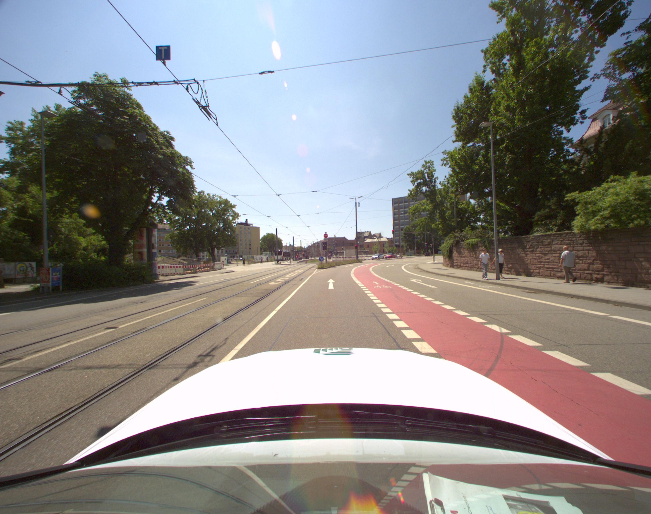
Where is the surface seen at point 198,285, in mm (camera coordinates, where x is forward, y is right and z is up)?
(14549, -7873, -1784)

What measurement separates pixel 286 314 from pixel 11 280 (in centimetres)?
2321

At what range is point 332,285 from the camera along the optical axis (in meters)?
13.1

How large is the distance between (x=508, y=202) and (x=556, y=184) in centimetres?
293

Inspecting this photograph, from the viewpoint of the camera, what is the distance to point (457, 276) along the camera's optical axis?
641 inches

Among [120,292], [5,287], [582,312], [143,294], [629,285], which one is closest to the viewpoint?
[582,312]

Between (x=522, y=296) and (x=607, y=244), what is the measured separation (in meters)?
4.98

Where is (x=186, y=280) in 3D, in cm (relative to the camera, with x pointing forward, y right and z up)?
(1922, -1130, -198)

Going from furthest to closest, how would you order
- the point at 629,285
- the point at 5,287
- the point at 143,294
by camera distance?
the point at 5,287
the point at 143,294
the point at 629,285

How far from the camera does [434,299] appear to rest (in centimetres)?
881

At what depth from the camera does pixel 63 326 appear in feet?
20.1

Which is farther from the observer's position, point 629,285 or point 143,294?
point 143,294

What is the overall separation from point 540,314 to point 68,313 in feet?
44.9

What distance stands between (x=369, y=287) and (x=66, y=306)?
39.3 ft

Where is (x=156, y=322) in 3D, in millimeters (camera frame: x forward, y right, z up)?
(6118, -4353, -1659)

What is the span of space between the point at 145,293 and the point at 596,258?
67.5 feet

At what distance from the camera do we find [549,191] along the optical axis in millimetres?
14935

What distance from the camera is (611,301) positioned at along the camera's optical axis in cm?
735

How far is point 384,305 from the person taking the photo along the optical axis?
24.9 ft

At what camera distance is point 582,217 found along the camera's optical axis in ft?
35.0

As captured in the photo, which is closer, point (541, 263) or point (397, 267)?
point (541, 263)

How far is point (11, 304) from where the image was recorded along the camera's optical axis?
32.1 feet

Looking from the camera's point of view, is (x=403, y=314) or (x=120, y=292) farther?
(x=120, y=292)
